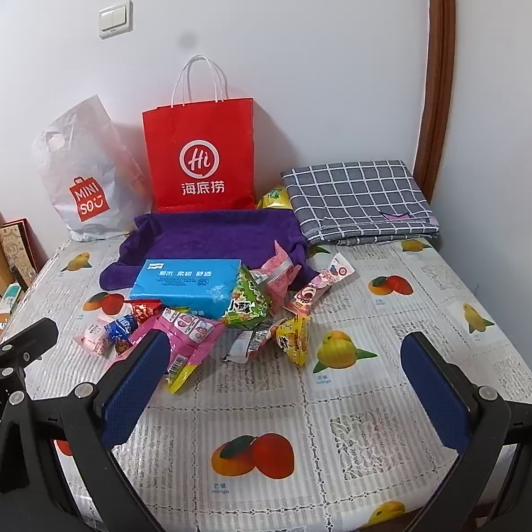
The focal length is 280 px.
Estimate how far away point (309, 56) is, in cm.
51.6
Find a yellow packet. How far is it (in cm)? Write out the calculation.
Pixel: (291, 334)
Endpoints: (275, 340), (308, 340)
Size in the image = 308 − 275 = 33 px
True size ≈ 4.0 cm
Distance from the camera = focal length × true size ÷ size in the image = 280 × 4.0 ÷ 33 = 33.9 cm
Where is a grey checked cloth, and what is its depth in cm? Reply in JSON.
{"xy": [358, 202], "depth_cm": 61.6}
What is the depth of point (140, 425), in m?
0.235
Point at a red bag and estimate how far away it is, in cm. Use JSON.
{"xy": [201, 147], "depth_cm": 51.1}
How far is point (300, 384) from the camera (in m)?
0.295
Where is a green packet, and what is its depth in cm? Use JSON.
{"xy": [248, 308], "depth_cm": 31.3}
